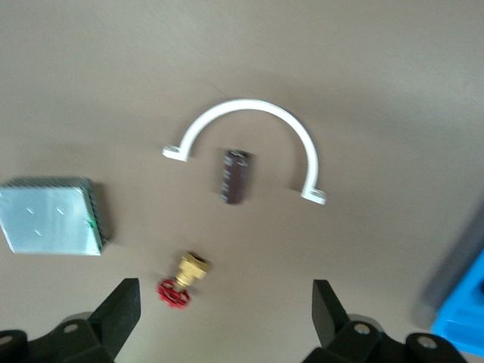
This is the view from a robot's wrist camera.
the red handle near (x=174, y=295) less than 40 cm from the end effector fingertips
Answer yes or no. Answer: yes
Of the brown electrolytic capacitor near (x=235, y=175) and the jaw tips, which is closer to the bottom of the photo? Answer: the jaw tips
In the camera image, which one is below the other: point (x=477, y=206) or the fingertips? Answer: the fingertips
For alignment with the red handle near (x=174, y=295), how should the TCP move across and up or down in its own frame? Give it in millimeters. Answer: left by 91 mm; down by 119 mm
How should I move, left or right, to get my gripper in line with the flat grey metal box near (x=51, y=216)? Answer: left
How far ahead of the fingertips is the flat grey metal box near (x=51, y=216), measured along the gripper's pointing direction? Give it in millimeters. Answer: 212 mm
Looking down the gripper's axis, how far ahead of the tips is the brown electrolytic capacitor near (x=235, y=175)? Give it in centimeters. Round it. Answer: 19 cm
